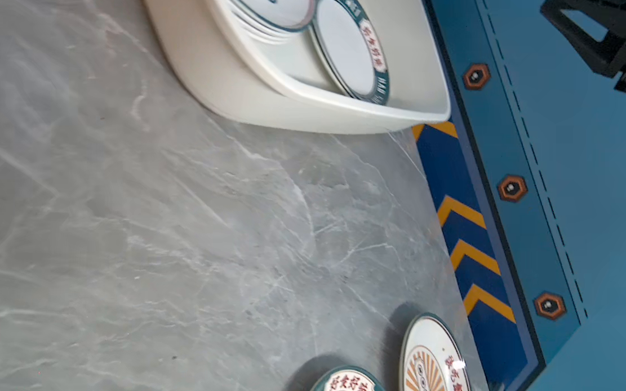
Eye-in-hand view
What depth would a depth sensor at the camera report for the spot at (242, 369)? Report lengths in cm. Leave out the unit.
Answer:
27.3
What depth would a depth sensor at the camera report for the spot at (600, 350)? Report lengths in cm. Leave out the unit.
Answer:
64.1
What depth would a depth sensor at the camera report for the spot at (36, 288)? Report lengths in cm. Leave out the unit.
Answer:
18.6
